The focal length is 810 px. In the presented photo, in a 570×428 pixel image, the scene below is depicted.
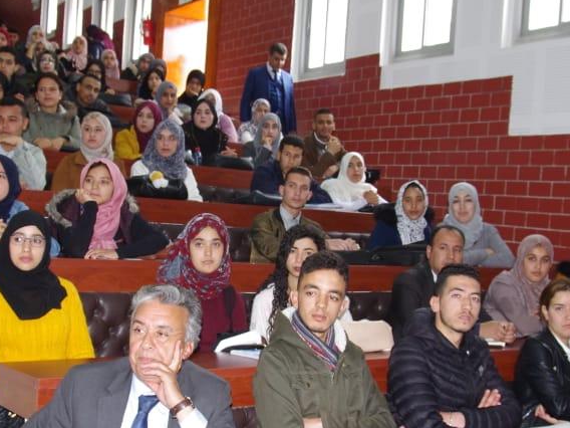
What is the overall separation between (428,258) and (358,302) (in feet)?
1.34

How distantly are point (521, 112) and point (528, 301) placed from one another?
1.86 meters

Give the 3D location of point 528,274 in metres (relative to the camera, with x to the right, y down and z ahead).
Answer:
(1.23, 0.31, 4.12)

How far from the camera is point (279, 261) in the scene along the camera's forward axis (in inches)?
132

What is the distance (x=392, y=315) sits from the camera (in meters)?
3.95

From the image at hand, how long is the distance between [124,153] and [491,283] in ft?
11.1

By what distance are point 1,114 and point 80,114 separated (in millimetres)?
2440

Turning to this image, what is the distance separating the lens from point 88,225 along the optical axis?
3927 mm

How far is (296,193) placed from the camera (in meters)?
4.46

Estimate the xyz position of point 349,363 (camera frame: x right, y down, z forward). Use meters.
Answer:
(0.18, 0.42, 2.25)

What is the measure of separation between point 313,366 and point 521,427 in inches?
39.9

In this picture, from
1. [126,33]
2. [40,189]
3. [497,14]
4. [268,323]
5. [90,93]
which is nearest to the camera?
[268,323]

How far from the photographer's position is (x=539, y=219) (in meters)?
5.38

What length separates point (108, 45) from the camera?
32.4 feet

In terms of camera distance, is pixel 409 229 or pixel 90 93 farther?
pixel 90 93

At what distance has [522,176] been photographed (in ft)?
18.1

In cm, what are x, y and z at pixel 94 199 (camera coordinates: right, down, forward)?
(-93, -7, 397)

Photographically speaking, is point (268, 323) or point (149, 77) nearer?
point (268, 323)

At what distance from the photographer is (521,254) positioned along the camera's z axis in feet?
13.6

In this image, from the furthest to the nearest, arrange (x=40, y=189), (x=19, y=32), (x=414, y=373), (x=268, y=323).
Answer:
(x=19, y=32)
(x=40, y=189)
(x=268, y=323)
(x=414, y=373)

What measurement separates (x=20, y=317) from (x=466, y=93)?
4122mm

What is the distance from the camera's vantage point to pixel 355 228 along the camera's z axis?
5.88 m

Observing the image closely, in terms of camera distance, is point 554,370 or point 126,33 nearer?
point 554,370
